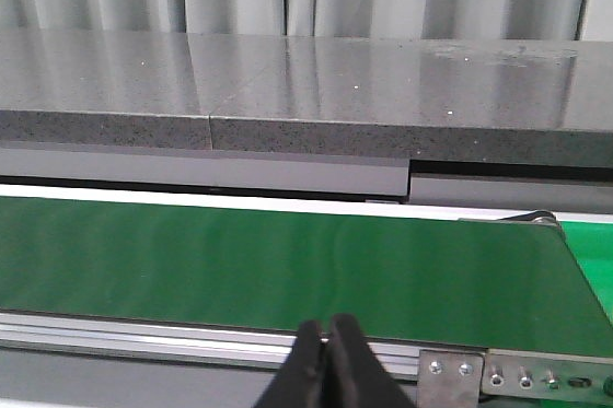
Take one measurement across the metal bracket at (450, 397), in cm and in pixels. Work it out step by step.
Actual span ≈ 3.3 cm
Edge pixels: (417, 394), (477, 401)
Span in pixels = sqrt((477 - 417)^2 + (401 - 394)^2) = 60 px
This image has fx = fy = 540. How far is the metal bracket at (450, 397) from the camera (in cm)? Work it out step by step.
Depth = focal length * actual span / span in pixels = 540 * 3.3 / 60 = 29.7 cm
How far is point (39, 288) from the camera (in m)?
0.34
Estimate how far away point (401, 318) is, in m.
0.31
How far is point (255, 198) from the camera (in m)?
0.63
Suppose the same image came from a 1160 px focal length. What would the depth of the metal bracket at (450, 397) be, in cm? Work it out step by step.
Depth = focal length * actual span / span in pixels = 1160 * 3.3 / 60 = 63.8 cm
